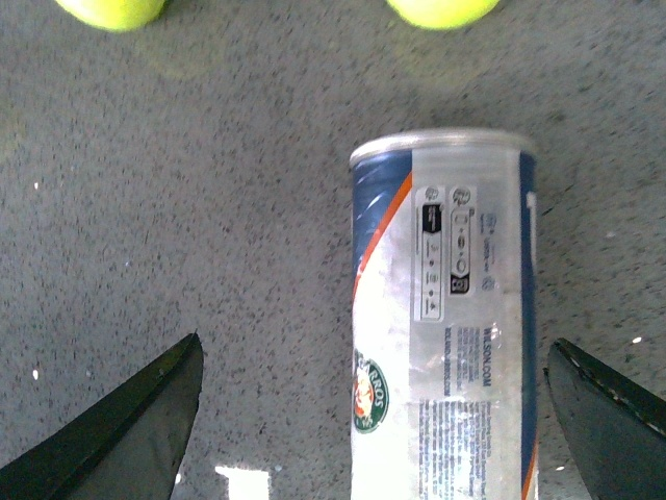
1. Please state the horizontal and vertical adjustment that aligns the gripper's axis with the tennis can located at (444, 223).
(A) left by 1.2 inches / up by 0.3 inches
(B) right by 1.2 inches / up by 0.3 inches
(B)
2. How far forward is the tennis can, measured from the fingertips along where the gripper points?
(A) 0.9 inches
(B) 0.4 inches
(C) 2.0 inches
(C)
